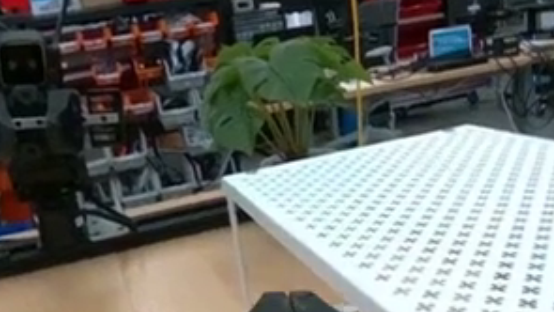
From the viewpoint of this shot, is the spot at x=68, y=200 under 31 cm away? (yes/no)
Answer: No.
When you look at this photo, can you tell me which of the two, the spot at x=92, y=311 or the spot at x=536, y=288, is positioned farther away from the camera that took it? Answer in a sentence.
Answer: My answer is the spot at x=92, y=311.
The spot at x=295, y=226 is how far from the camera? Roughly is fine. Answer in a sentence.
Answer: It's about 33 cm away.
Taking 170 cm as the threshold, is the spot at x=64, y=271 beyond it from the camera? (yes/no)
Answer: No.
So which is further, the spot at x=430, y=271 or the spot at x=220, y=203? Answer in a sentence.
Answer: That's the spot at x=220, y=203.
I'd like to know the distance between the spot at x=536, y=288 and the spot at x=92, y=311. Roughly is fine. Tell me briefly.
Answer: Roughly 46 cm in a straight line.
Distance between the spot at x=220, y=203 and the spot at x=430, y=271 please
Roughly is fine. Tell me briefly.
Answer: Approximately 61 cm.
